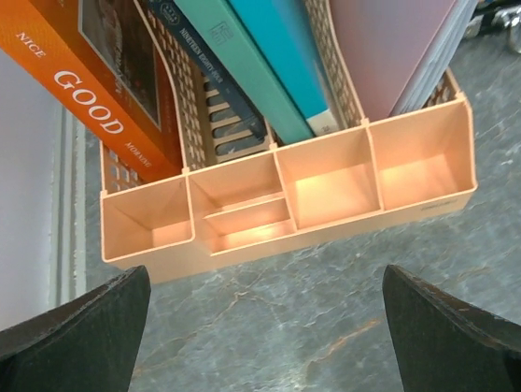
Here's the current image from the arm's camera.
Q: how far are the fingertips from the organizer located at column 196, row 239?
roughly 216 mm
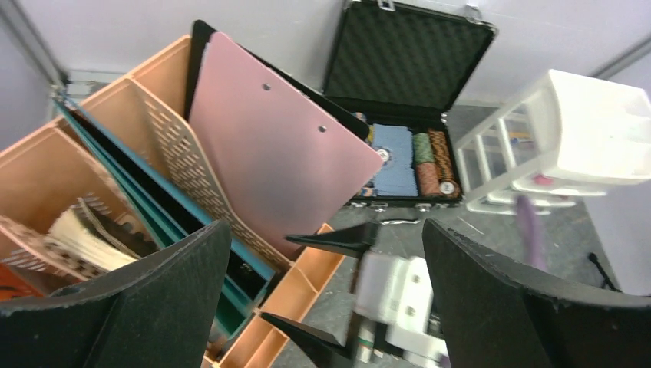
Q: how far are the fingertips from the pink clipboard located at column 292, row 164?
roughly 254 mm
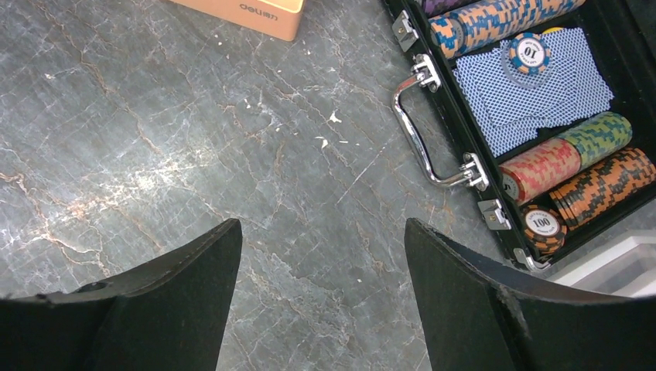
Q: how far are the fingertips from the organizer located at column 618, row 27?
roughly 388 mm
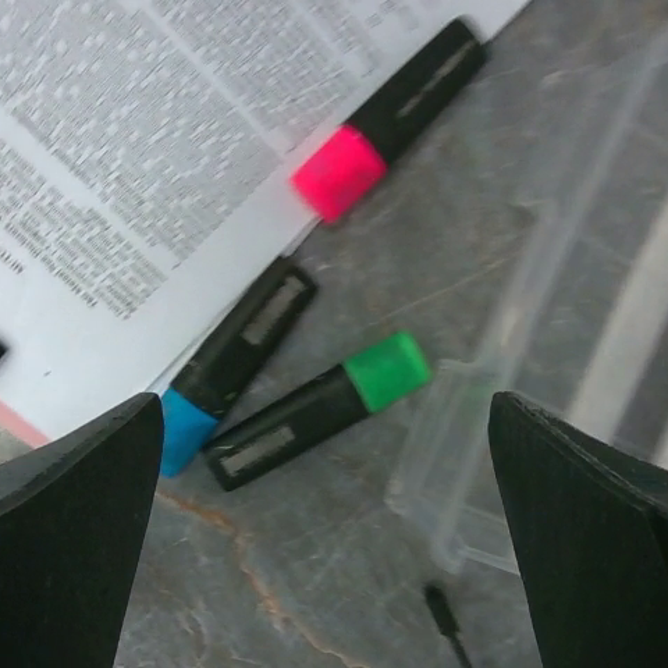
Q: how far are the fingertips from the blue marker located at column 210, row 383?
roughly 112 mm
